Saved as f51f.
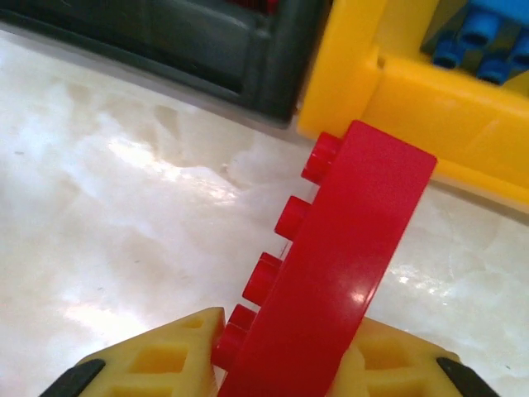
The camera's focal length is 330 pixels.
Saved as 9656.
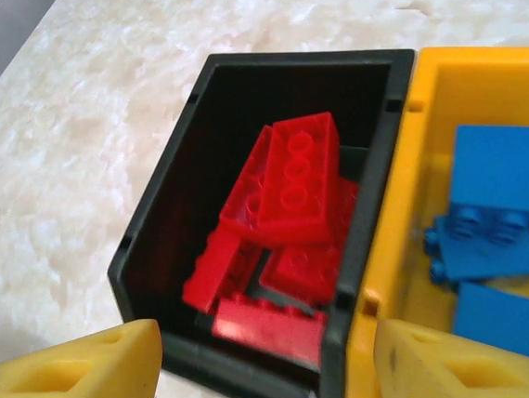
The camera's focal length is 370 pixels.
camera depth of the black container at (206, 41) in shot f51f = 8.1 centimeters.
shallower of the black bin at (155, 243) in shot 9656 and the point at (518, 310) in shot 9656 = The point at (518, 310) in shot 9656.
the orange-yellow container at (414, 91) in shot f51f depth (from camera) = 7.4 centimeters.
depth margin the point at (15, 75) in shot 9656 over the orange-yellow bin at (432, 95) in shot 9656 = 31.3 centimeters.
